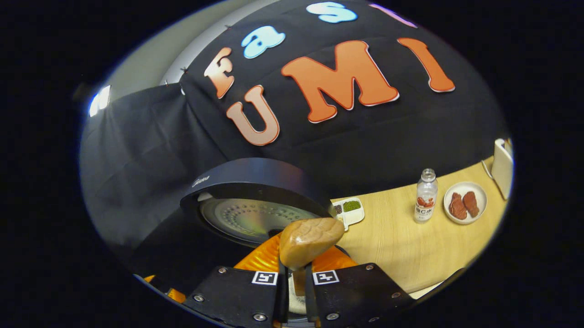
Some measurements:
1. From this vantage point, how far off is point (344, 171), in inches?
23.2 inches
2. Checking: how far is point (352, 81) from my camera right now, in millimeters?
386 millimeters
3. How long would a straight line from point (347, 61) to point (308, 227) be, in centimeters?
55.3 centimeters
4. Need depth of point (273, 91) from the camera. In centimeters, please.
49.6 centimeters
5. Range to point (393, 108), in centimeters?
37.9 centimeters
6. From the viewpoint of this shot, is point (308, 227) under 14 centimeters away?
yes
